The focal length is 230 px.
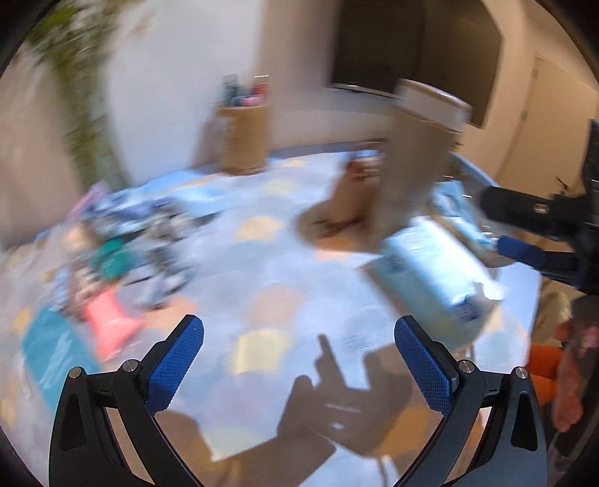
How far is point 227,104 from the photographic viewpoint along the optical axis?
293 millimetres

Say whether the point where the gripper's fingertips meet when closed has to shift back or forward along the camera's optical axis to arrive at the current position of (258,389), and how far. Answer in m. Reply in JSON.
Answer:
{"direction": "forward", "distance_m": 0.027}

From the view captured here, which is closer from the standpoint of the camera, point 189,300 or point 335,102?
point 189,300

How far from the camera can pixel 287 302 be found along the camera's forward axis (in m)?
0.216

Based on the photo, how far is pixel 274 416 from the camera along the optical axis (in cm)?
14.4

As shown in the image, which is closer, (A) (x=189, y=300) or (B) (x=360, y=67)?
(A) (x=189, y=300)

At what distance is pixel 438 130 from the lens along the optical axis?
0.513 feet

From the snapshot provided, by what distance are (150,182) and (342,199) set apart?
0.337 metres

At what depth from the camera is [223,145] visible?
33.4 cm

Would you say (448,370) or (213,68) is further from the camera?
(213,68)

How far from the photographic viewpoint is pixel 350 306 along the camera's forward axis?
0.217 m

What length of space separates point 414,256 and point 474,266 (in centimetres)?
8.4

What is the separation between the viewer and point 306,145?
0.497 m

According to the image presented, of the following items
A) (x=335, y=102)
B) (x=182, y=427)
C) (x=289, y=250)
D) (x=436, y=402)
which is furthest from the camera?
(x=335, y=102)

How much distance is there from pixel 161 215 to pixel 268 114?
0.221 m

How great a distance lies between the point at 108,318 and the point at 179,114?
33.0 centimetres

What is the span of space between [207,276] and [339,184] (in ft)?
0.591

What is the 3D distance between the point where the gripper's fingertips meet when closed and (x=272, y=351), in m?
0.075

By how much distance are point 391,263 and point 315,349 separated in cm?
11.5

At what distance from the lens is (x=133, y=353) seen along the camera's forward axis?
15.5cm

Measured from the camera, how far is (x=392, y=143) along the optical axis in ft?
0.652

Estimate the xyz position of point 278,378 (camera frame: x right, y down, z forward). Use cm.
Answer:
(-1.5, 10.4, 16.6)

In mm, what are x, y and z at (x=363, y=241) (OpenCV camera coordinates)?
(84, -10, 283)

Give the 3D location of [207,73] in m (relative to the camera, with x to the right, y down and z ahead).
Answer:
(-0.148, -0.292, 0.279)

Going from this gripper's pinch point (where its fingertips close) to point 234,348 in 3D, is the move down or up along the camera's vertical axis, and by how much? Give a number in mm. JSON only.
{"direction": "down", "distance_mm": 49}

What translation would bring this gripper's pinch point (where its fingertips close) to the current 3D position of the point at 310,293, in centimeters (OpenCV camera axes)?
(1.4, 0.8, 9.4)

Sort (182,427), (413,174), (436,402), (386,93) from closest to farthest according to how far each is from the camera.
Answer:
(436,402) < (182,427) < (413,174) < (386,93)
